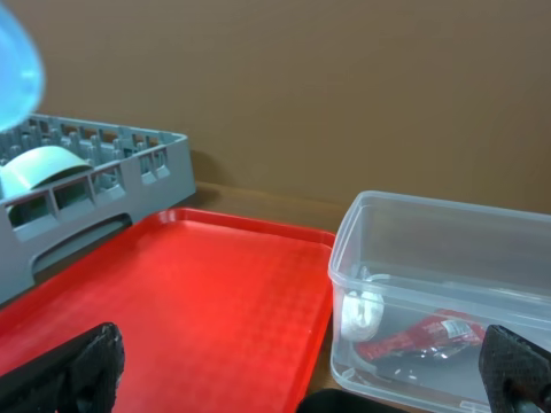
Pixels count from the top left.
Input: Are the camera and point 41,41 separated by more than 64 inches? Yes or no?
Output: No.
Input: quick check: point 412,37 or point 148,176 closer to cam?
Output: Point 412,37.
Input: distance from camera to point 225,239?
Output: 20.3 inches.
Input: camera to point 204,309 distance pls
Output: 15.2 inches.
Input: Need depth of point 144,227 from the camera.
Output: 21.0 inches.
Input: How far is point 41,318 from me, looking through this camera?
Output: 14.9 inches.
